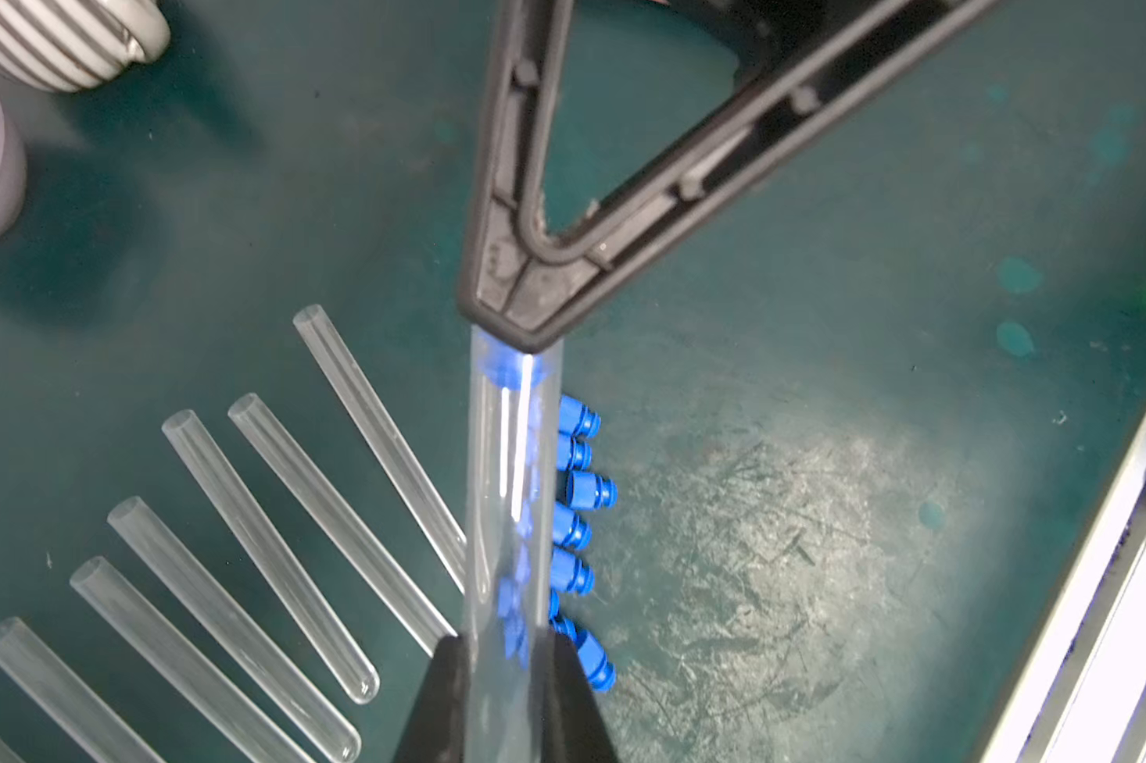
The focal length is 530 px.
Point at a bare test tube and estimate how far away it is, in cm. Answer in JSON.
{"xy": [136, 522], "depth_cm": 24.3}
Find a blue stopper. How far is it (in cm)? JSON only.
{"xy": [589, 490], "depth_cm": 22.5}
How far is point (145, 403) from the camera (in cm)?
25.1
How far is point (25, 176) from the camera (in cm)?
26.2
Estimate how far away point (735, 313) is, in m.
0.243
